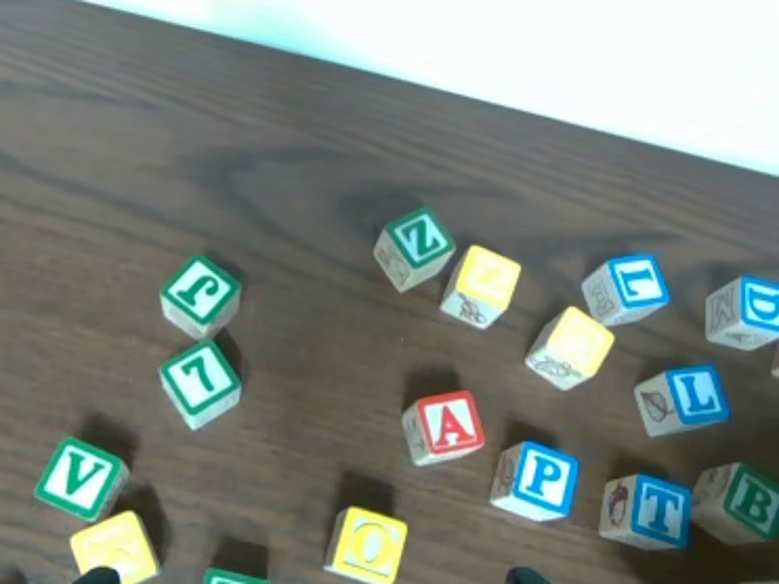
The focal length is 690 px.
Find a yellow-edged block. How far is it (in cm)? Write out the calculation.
Position in the image: (368, 545)
Edge pixels: (332, 536), (401, 556)
Size in the image = √((401 - 332)² + (556 - 536)²) = 72 px
Physical size ≈ 3.3 cm
Distance = focal length × physical size / size in the image = 690 × 3.3 / 72 = 31.6 cm
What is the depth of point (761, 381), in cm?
40.3
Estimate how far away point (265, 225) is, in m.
0.393
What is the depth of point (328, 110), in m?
0.423
